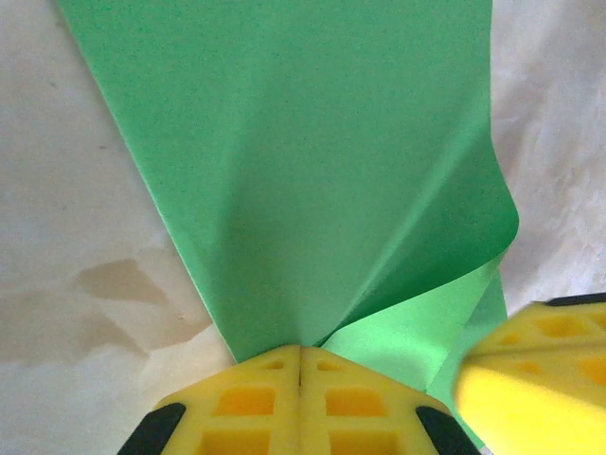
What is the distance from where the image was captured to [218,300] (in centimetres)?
7.6

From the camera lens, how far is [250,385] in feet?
0.233

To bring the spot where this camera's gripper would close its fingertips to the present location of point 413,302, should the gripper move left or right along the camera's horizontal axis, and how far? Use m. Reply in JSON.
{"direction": "right", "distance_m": 0.035}

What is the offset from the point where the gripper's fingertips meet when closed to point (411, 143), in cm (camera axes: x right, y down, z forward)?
(2.8, -5.6, 0.1)

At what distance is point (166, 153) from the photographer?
0.062 metres

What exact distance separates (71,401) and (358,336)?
6.9 centimetres

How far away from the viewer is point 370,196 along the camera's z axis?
0.092m

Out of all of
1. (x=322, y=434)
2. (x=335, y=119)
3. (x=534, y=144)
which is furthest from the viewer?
(x=534, y=144)

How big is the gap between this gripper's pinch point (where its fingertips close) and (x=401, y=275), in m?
0.039

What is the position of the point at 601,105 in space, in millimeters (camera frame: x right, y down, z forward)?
(128, -52, 155)

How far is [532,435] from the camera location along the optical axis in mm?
80

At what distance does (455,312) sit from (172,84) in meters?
0.118

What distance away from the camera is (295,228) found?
0.269 feet

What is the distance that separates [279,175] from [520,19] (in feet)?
0.292

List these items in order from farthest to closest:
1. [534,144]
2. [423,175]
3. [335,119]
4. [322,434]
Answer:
[534,144] > [423,175] > [335,119] > [322,434]

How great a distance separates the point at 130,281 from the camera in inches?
2.54

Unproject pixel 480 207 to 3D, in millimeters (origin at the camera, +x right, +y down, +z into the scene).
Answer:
(61, -8, 122)

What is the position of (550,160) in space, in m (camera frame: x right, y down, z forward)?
(0.098, -0.027, 0.143)

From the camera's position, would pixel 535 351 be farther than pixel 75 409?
Yes

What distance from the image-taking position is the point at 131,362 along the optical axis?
0.226 feet

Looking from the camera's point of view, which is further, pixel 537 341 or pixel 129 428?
pixel 537 341

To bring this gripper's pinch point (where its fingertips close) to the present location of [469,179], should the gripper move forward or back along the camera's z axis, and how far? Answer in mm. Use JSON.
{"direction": "forward", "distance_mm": 20}

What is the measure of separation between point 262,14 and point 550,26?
4.07 inches

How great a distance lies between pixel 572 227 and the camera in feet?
0.578

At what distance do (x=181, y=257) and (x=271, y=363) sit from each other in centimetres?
3.1

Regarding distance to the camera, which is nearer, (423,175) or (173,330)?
(173,330)

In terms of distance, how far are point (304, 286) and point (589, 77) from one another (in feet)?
0.465
